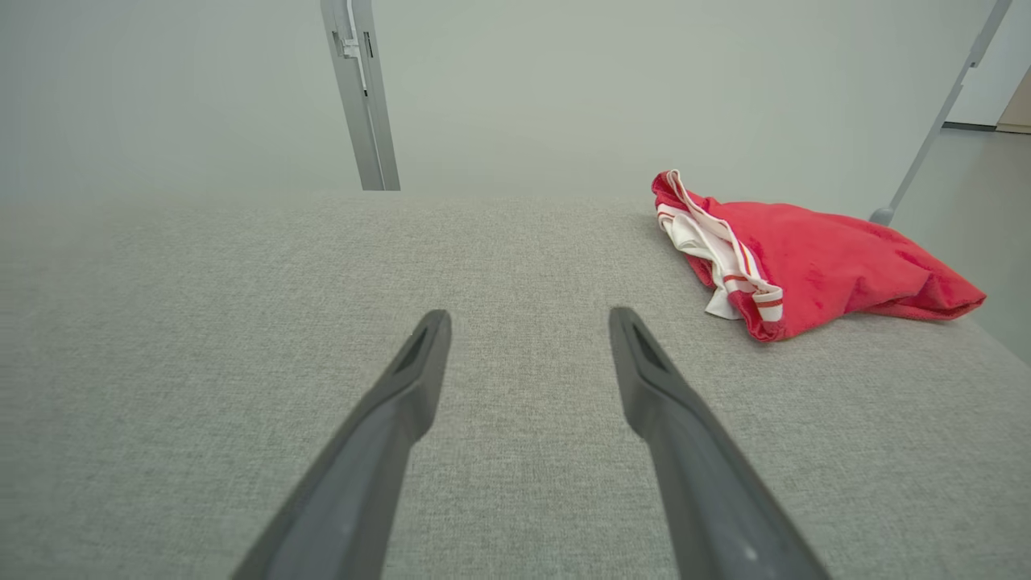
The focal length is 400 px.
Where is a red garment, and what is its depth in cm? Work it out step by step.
Pixel: (807, 267)
Edges: (674, 244), (954, 318)
Size in pixels = sqrt((954 - 674)^2 + (318 - 244)^2) = 290 px
True size: about 20.3 cm
Depth = focal length * true size / size in pixels = 400 * 20.3 / 290 = 28.0 cm
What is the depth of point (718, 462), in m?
0.06
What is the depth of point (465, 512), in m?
0.17
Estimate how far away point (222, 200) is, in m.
0.41
